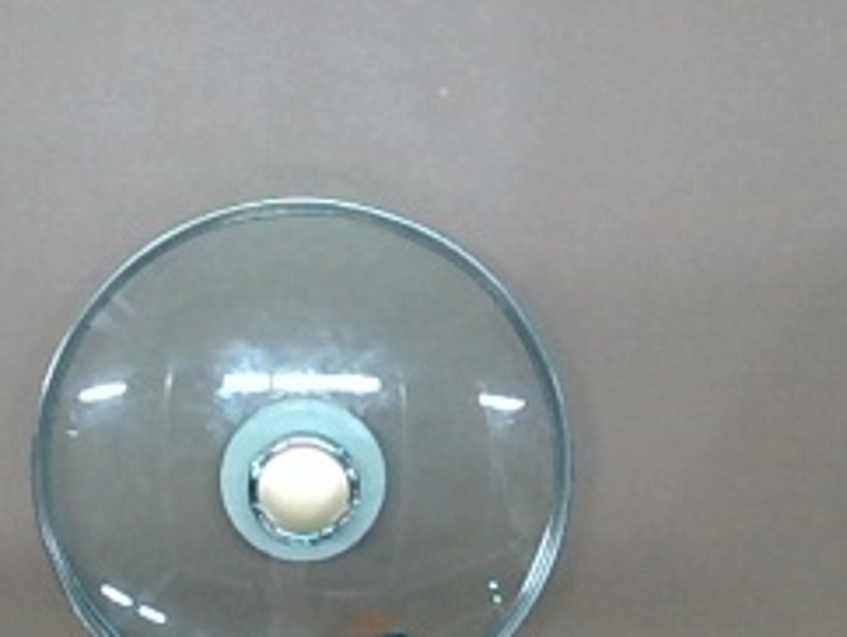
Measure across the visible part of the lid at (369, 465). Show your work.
True size ≈ 23.8 cm
Endpoints: (36, 465), (568, 465)
Apparent size = 568 - 36 = 532 px
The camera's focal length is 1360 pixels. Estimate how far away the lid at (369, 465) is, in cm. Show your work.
Distance = focal length · true size / apparent size = 1360 · 23.8 / 532 = 60.8 cm
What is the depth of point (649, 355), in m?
0.60
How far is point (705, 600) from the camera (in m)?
0.61
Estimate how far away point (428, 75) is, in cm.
60.4
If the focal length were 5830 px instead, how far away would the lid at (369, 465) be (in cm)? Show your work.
Distance = focal length · true size / apparent size = 5830 · 23.8 / 532 = 260.8 cm
